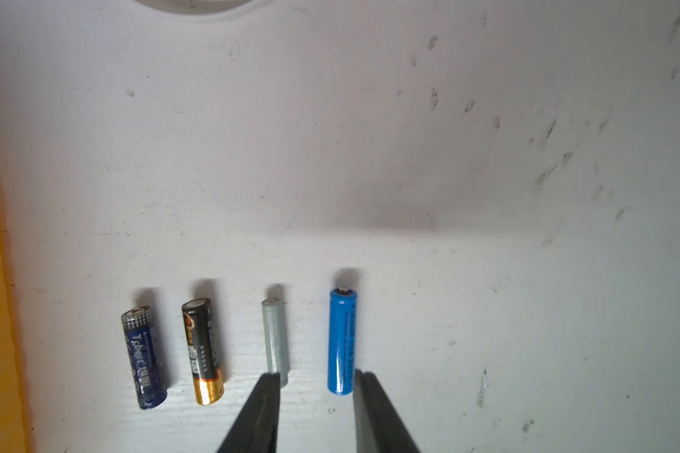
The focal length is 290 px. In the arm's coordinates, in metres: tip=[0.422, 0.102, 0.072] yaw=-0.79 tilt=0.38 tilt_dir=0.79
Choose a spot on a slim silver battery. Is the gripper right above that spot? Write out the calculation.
Slim silver battery: at (271, 306)
Going straight down, the gripper lands at: (314, 314)
Offset right in the picture ≈ -0.022 m
Offset up in the picture ≈ 0.006 m
Picture right, in the arm's axes = (cos(yaw), sin(yaw)) = (cos(-0.79), sin(-0.79)) = (0.704, -0.710)
Picture up, in the arm's axes = (-sin(yaw), cos(yaw)) = (0.710, 0.704)
Move = offset right × picture right + offset up × picture up = -0.022 × (0.704, -0.710) + 0.006 × (0.710, 0.704) = (-0.011, 0.020) m
Target = tip + move = (0.422, 0.102) + (-0.011, 0.020) = (0.411, 0.122) m
Length of the move = √((-0.011)² + 0.020²) = 0.023 m
Lined up (within 0.02 m)? 0.023 ≥ 0.02, so no
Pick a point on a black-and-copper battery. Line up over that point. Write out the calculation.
Black-and-copper battery: at (208, 383)
Going straight down, the gripper lands at: (314, 314)
Offset right in the picture ≈ -0.054 m
Offset up in the picture ≈ -0.031 m
Picture right, in the arm's axes = (cos(yaw), sin(yaw)) = (cos(-0.79), sin(-0.79)) = (0.704, -0.710)
Picture up, in the arm's axes = (-sin(yaw), cos(yaw)) = (0.710, 0.704)
Move = offset right × picture right + offset up × picture up = -0.054 × (0.704, -0.710) + (-0.031) × (0.710, 0.704) = (-0.060, 0.017) m
Target = tip + move = (0.422, 0.102) + (-0.060, 0.017) = (0.362, 0.119) m
Length of the move = √((-0.060)² + 0.017²) = 0.062 m
Lined up to begin with (within 0.02 m)? 0.062 ≥ 0.02, so no
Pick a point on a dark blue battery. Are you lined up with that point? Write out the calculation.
Dark blue battery: at (137, 320)
Going straight down, the gripper lands at: (314, 314)
Offset right in the picture ≈ -0.089 m
Offset up in the picture ≈ 0.001 m
Picture right, in the arm's axes = (cos(yaw), sin(yaw)) = (cos(-0.79), sin(-0.79)) = (0.704, -0.710)
Picture up, in the arm's axes = (-sin(yaw), cos(yaw)) = (0.710, 0.704)
Move = offset right × picture right + offset up × picture up = -0.089 × (0.704, -0.710) + 0.001 × (0.710, 0.704) = (-0.062, 0.064) m
Target = tip + move = (0.422, 0.102) + (-0.062, 0.064) = (0.360, 0.166) m
Length of the move = √((-0.062)² + 0.064²) = 0.089 m
Lined up (within 0.02 m)? 0.089 ≥ 0.02, so no
